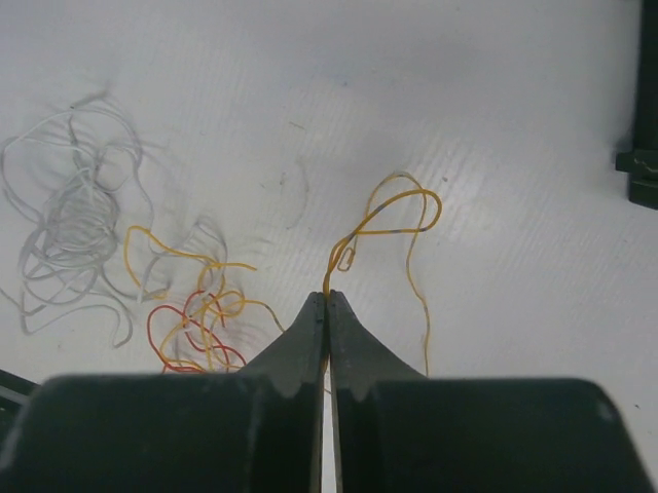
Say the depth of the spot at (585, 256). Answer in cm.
24.7 centimeters
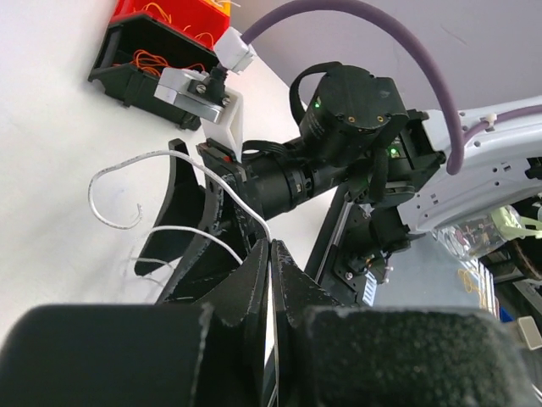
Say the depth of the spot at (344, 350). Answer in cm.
3.1 centimeters
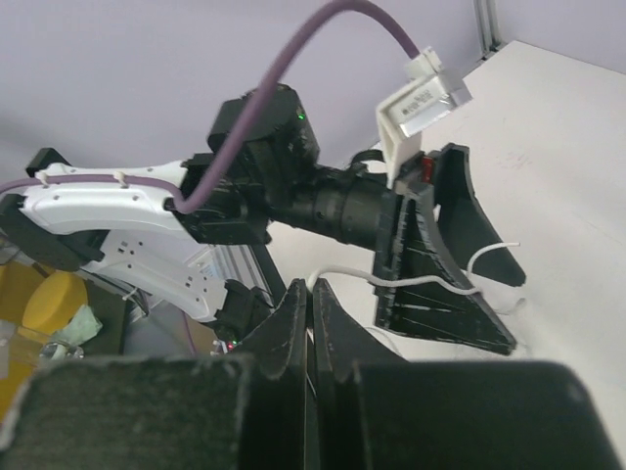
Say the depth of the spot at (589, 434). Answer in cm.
3.0 centimeters
